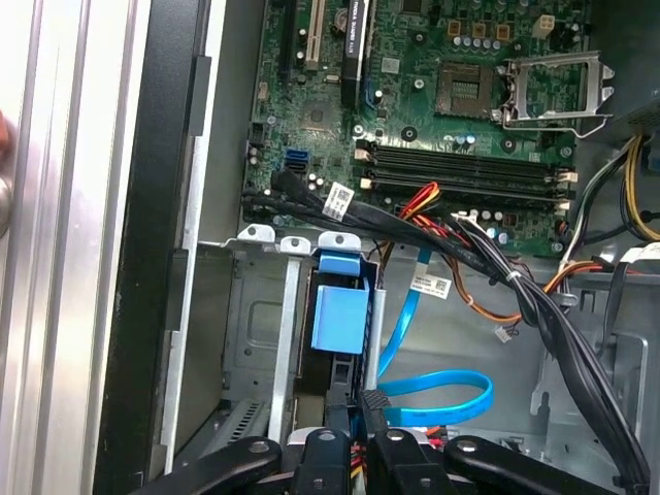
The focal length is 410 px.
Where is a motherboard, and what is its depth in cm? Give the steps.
Pixel: (384, 97)
Edges: (254, 101), (563, 128)
Size in pixels = √((563 − 254)² + (128 − 101)²) = 310 px
True size ≈ 22.8 cm
Depth = focal length × true size / size in pixels = 410 × 22.8 / 310 = 30.2 cm
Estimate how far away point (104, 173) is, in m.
0.333
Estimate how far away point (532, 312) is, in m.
0.237
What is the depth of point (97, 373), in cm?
33.0
